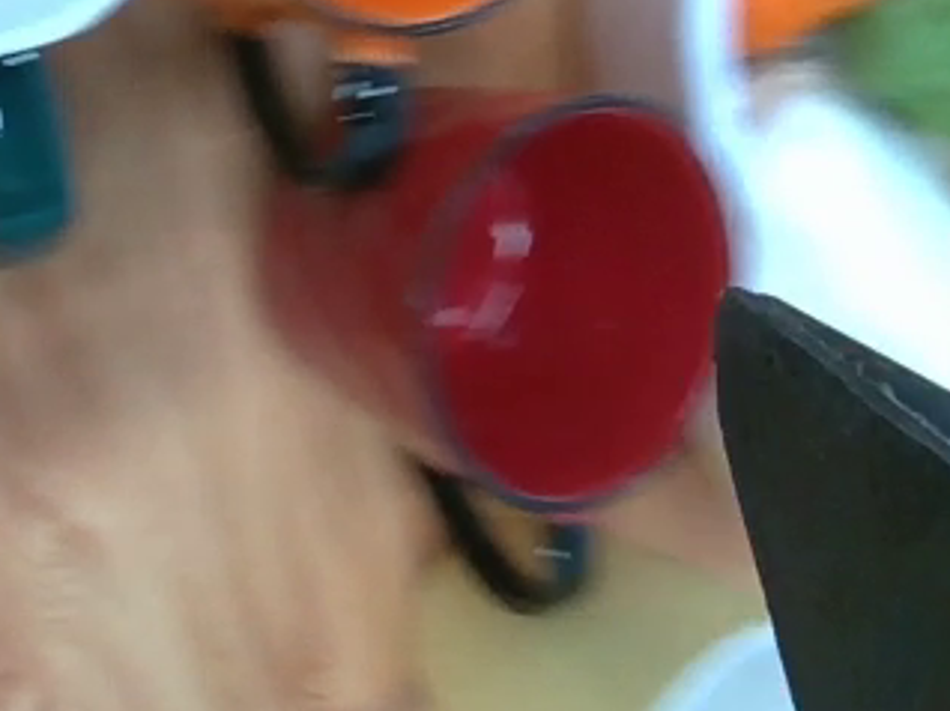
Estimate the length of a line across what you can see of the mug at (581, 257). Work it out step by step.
Actual size ≈ 8.8 cm
Edge pixels: (387, 416), (699, 162)
Size in the image = √((699 - 387)² + (416 - 162)²) = 402 px
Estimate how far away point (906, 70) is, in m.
0.308
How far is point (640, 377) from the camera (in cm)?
30.1
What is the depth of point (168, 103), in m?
0.306
